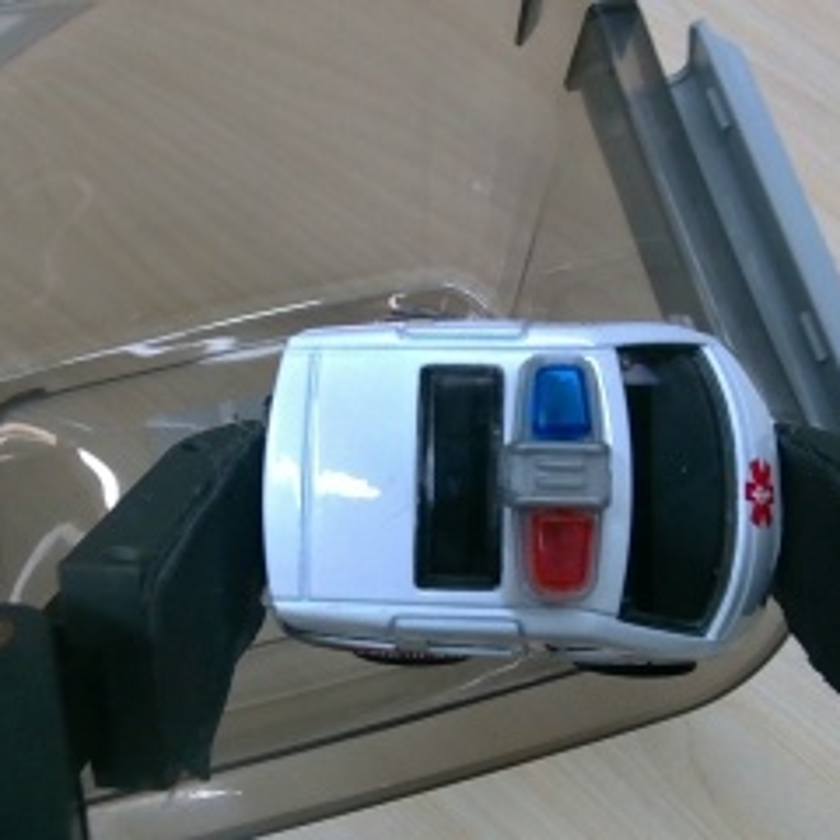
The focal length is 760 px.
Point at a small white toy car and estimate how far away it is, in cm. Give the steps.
Pixel: (470, 481)
Opposite edges: (264, 497), (775, 497)
Size in pixels = 775 - 264 = 511 px
Real size ≈ 5.4 cm
Depth = focal length · real size / size in pixels = 760 · 5.4 / 511 = 8.0 cm
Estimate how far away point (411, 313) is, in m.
0.27
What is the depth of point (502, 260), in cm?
27.9
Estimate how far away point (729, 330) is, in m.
0.13
